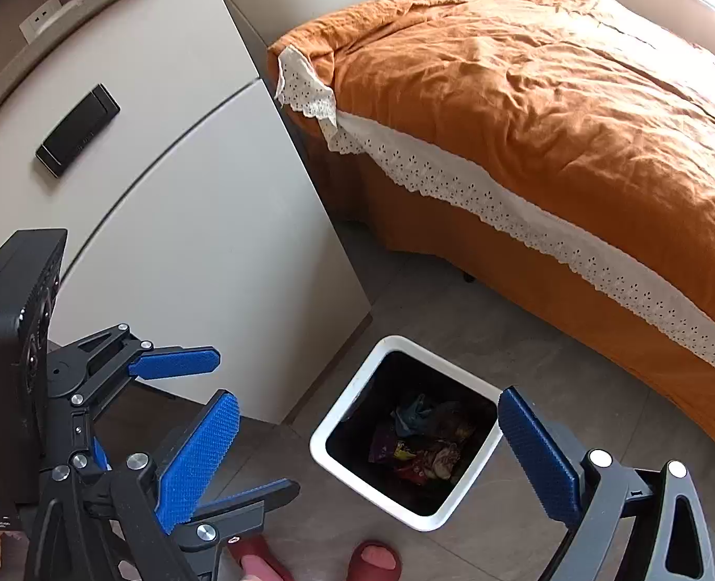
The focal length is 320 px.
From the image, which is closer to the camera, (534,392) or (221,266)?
(221,266)

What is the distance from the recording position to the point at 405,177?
45.0cm

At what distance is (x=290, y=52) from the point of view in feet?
1.212

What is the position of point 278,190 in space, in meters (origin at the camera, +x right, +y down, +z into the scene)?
(-0.092, -0.117, 0.355)

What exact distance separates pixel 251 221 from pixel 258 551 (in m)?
0.683

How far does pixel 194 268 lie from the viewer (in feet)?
1.023

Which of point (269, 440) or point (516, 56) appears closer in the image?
point (516, 56)

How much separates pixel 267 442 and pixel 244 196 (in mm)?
613

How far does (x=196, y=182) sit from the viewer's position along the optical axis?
0.873ft

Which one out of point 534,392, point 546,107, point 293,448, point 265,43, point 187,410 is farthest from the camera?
point 187,410

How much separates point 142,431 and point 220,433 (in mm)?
968

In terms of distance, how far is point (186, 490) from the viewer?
6.6cm

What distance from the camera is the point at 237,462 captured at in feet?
2.260

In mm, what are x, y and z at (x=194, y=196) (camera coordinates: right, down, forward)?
(-158, -92, 273)

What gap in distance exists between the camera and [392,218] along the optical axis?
63.6 cm

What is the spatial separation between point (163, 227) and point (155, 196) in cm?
3.2

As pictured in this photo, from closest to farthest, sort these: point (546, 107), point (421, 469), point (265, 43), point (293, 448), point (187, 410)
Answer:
1. point (546, 107)
2. point (265, 43)
3. point (421, 469)
4. point (293, 448)
5. point (187, 410)

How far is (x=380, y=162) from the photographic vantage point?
0.452 m

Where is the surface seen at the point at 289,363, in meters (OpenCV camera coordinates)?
(-0.121, 0.129, 0.549)

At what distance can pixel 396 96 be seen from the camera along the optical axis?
0.387 meters

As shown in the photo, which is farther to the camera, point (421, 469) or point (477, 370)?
point (477, 370)

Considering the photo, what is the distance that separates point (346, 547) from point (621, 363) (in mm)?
694

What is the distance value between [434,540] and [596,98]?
2.754 ft
